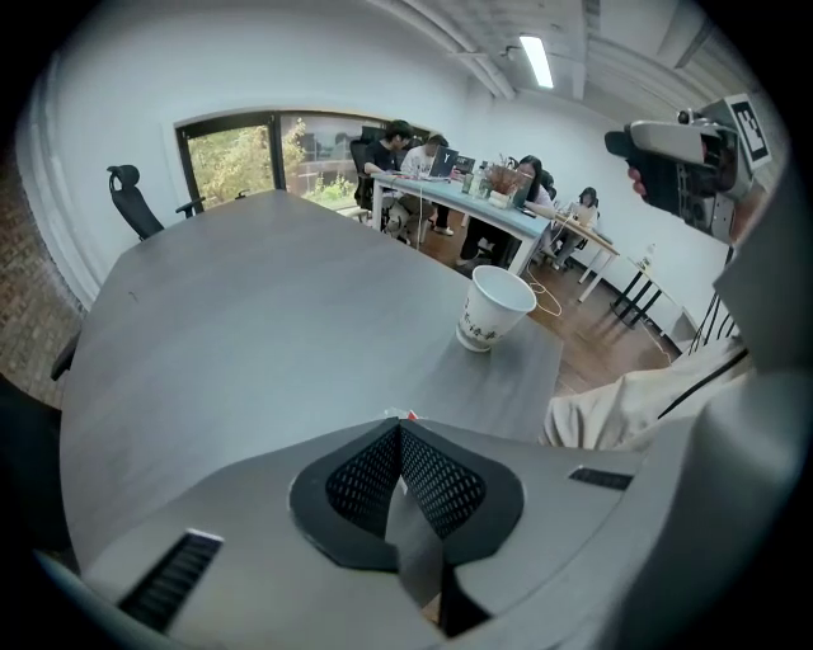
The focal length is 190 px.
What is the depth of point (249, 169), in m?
1.24
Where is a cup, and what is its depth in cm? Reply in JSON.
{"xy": [494, 307], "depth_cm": 18.5}
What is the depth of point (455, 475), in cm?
6.5
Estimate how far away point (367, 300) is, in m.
0.28
